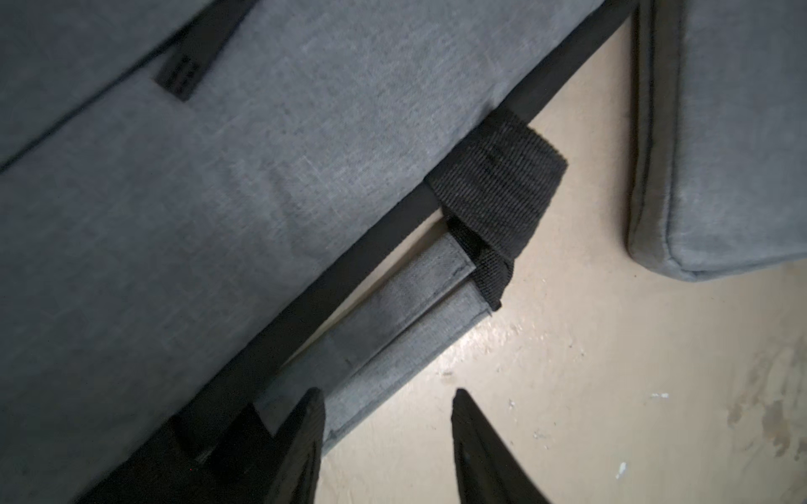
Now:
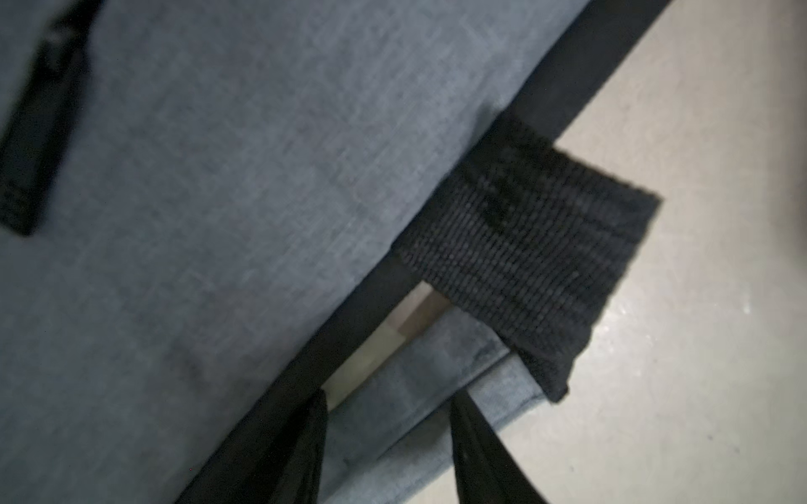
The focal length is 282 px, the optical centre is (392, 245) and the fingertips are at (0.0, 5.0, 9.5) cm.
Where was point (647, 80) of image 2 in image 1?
[550, 122]
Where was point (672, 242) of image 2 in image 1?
[557, 219]
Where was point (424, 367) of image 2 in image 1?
[416, 283]
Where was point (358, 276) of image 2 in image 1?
[403, 193]
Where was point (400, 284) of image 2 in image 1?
[426, 205]
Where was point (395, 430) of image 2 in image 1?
[388, 335]
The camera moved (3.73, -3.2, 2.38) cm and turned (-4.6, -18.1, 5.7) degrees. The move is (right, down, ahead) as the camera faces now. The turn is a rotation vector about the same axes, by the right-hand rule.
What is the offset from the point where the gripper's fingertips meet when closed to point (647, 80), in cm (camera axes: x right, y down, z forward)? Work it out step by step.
Match in image 1: (550, 122)
Lens distortion: small, but non-square pixels can throw off triangulation
Depth by eye ≈ 7.9 cm
Right of the camera ≈ 7.2 cm
Down from the camera ≈ -4.3 cm
Offset = (right, down, depth) − fingertips = (7.2, -4.3, 7.9) − (0.0, 5.0, 9.5) = (7.2, -9.3, -1.6) cm
Is that point where the fingertips would close? no
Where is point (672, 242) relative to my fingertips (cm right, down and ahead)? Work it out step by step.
Match in image 1: (557, 219)
Lens distortion: small
With the camera's turn undone = (557, 219) rotated by (4.6, 18.1, -5.7) degrees = (708, 157)
Shift in y = 157 − 242 = -85 px
Pixels from centre = 157 − 245 = -88 px
Depth = (focal length × move down − pixels from centre × move ahead) / shift = (282 × (-3.2) − (-88) × 2.38) / (-85) = (-902.4 − (-209.44)) / (-85) = -692.96 / (-85) = 8.2 cm
Right of the camera = (x − centre x) × depth / focal length = (672 − 392) × 8.2 / 282 = 8.1 cm
Down from the camera = (y − centre y) × depth / focal length = (242 − 245) × 8.2 / 282 = -0.1 cm
Offset = (right, down, depth) − fingertips = (8.1, -0.1, 8.2) − (0.0, 5.0, 9.5) = (8.1, -5.1, -1.3) cm
Is that point where the fingertips would close? no
